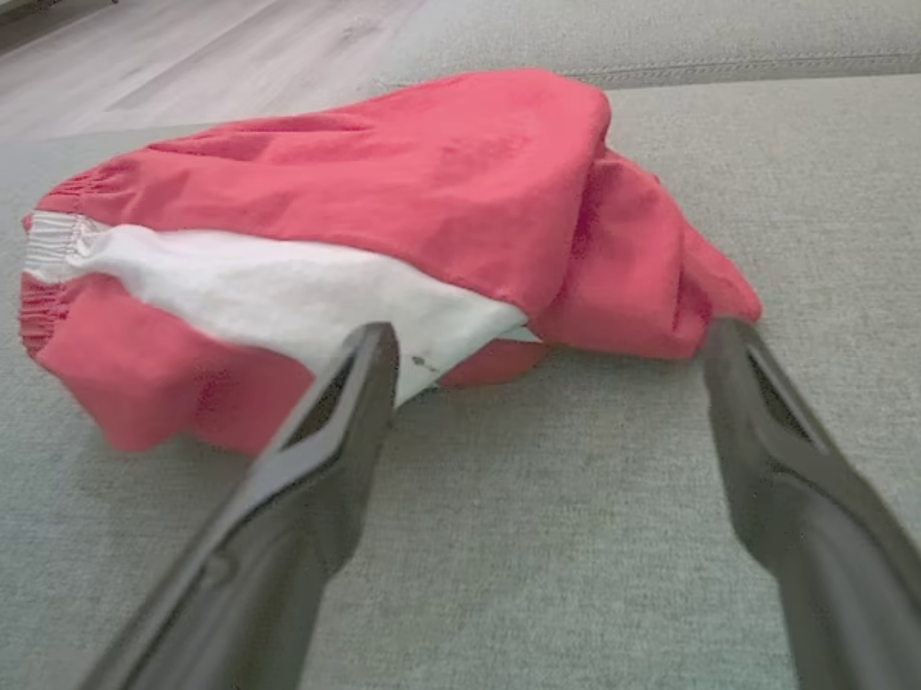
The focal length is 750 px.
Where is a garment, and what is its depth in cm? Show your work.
Position in the image: (432, 209)
Opposite edges: (22, 336), (669, 194)
Span in the image = √((669 - 22)² + (336 - 194)²) = 662 px
Physical span ≈ 18.8 cm
Depth = focal length × physical span / span in the image = 750 × 18.8 / 662 = 21.3 cm
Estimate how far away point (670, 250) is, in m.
0.216
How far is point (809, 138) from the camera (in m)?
0.350
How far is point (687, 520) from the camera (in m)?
0.188
